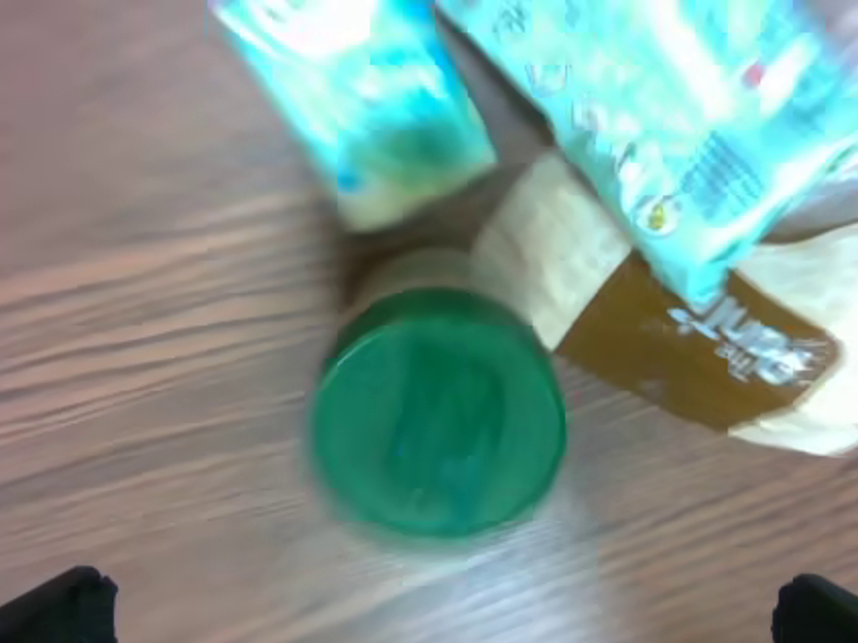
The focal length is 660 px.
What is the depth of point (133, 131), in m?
0.223
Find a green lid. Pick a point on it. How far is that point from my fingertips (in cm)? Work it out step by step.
Where the fingertips would meet: at (460, 605), depth ≈ 9.5 cm
Green lid: at (438, 407), depth ≈ 17.2 cm
Ahead = object depth − fingertip depth = 17.2 − 9.5 = 7.7 cm
Right of the fingertips ≈ -0.6 cm
Down from the fingertips ≈ -2.3 cm
Straight-line distance = √(ahead² + right² + down²) = √(7.7² + (-0.6)² + (-2.3)²) = 8.1 cm
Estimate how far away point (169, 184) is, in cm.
22.9
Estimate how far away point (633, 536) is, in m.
0.284
